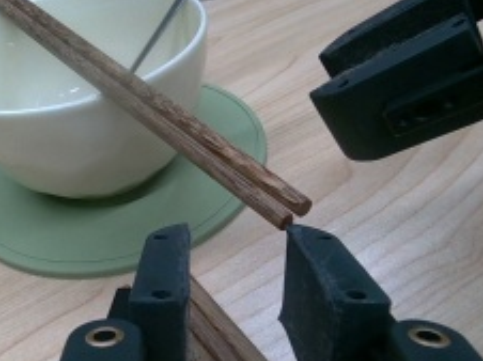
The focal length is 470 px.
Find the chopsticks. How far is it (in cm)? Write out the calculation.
Location: (146, 97)
Opposite edges: (126, 112), (148, 83)
Size in pixels = sqrt((148 - 126)^2 + (112 - 83)^2) = 36 px
Real size ≈ 1.1 cm
Distance from the camera = focal length * real size / size in pixels = 470 * 1.1 / 36 = 14.4 cm
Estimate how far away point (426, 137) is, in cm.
11.7
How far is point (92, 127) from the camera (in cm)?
16.6
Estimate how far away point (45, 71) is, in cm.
24.9
